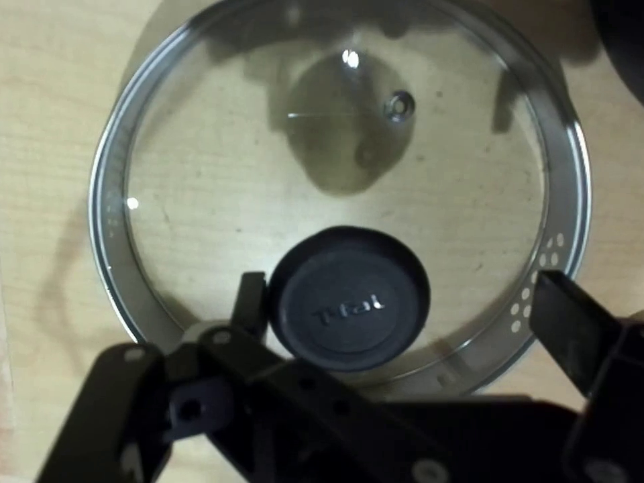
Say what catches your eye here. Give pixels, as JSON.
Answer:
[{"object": "glass lid", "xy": [450, 168]}]

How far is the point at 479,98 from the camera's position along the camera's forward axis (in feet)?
0.69

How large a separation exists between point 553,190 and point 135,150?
0.613ft

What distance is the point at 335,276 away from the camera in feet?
0.49

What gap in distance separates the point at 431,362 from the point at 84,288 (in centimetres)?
18.4

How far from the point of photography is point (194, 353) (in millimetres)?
114

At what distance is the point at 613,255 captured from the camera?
9.72 inches

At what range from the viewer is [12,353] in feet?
0.85

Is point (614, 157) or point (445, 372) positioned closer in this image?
point (614, 157)

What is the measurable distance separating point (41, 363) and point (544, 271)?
0.25m

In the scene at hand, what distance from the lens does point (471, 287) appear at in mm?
249

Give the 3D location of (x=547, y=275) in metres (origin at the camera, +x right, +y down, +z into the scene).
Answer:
(0.070, 0.011, 0.155)

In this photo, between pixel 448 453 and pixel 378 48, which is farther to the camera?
pixel 378 48

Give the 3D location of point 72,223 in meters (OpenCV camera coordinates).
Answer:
(-0.118, -0.009, 0.231)

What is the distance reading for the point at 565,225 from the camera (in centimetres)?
21.3

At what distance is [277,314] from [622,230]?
18.4cm

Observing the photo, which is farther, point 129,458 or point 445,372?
point 445,372

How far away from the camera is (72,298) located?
247mm
